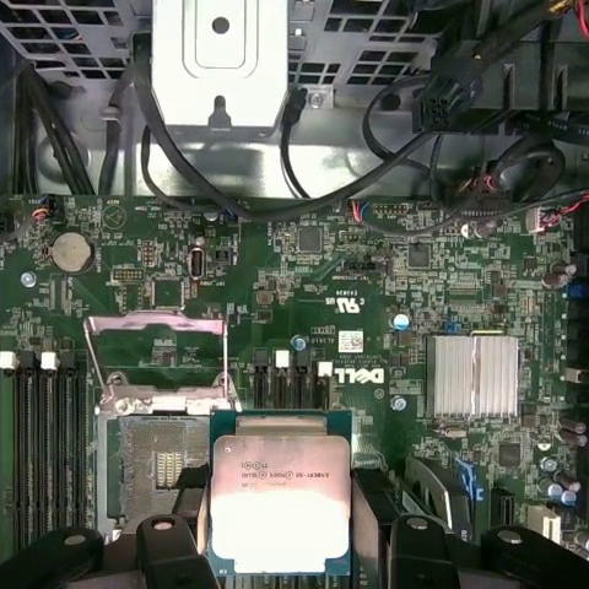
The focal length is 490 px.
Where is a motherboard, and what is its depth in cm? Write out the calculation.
Position in the image: (341, 315)
Opposite edges: (0, 379), (564, 361)
Size in pixels = sqrt((564 - 0)^2 + (379 - 361)^2) = 564 px
Physical size ≈ 30.2 cm
Distance = focal length * physical size / size in pixels = 490 * 30.2 / 564 = 26.2 cm
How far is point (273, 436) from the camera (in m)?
0.146
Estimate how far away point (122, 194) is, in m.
0.255
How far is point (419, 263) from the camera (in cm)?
25.9
